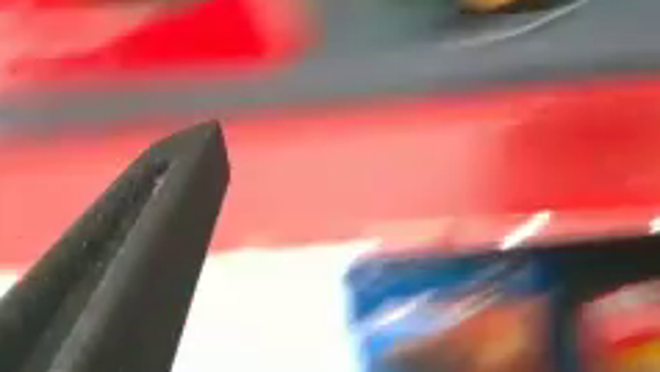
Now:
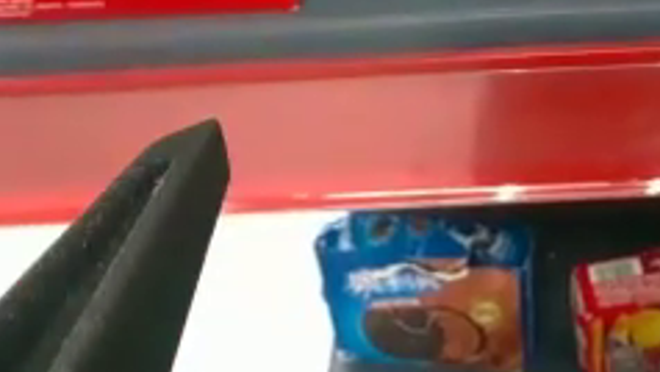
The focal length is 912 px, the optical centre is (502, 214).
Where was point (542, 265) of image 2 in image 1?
[561, 295]
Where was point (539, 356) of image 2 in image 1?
out of view
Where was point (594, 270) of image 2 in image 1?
[612, 300]
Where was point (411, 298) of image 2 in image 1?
[433, 332]
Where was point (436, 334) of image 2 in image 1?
[459, 367]
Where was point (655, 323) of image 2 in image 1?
out of view
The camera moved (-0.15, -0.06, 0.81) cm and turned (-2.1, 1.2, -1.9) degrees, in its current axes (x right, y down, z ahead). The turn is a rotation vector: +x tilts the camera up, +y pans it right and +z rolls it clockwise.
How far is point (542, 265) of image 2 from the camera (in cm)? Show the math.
Same point in image 1: (561, 295)
Lens distortion: small
Corrected for the turn = (561, 295) rotated by (2.1, -1.2, 1.9) degrees = (540, 263)
Shift in x = 540 - 542 = -2 px, too small to triangulate
Depth ≈ 58.1 cm
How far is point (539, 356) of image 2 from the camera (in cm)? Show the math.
Same point in image 1: out of view, so can't triangulate
Depth ≈ 59.2 cm
